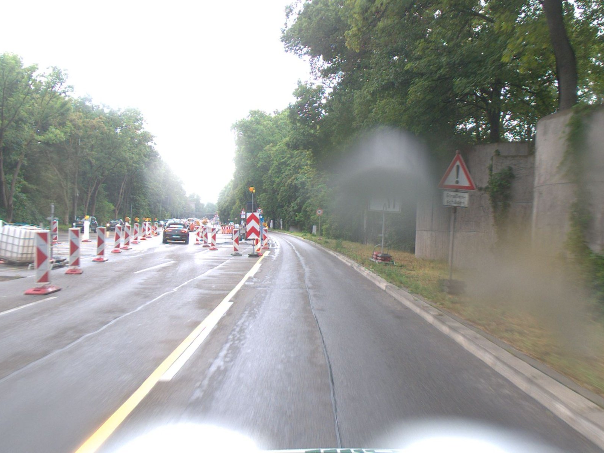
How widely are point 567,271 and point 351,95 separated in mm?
24149

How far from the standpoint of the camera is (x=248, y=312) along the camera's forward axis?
1068cm

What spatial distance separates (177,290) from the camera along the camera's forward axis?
45.7ft

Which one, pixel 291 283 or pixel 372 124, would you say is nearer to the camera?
pixel 291 283

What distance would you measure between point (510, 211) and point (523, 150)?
2.16 meters

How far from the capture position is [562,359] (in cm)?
615

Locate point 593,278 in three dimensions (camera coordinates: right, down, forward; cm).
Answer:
(453, 76, 931)

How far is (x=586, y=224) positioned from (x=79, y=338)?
9615mm

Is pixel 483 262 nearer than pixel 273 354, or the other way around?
pixel 273 354

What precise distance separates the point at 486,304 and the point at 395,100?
16137 mm

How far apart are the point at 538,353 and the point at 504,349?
37cm

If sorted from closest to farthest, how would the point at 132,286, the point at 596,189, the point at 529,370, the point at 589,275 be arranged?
the point at 529,370, the point at 589,275, the point at 596,189, the point at 132,286

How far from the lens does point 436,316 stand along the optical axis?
32.2 ft

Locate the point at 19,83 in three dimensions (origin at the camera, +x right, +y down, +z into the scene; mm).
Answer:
(-26976, -12975, 59076)

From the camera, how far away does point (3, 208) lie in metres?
54.9

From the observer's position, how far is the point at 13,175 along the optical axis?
54.6 meters

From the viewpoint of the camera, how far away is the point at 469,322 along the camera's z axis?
8942 millimetres

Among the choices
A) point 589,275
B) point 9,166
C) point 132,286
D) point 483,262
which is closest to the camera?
point 589,275

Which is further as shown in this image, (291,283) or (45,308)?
(291,283)

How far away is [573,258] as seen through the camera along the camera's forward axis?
39.9ft

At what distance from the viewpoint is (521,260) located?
20.0 meters

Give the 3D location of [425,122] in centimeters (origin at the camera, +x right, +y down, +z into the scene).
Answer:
(454, -363, 2226)

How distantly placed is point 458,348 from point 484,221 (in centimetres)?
1441
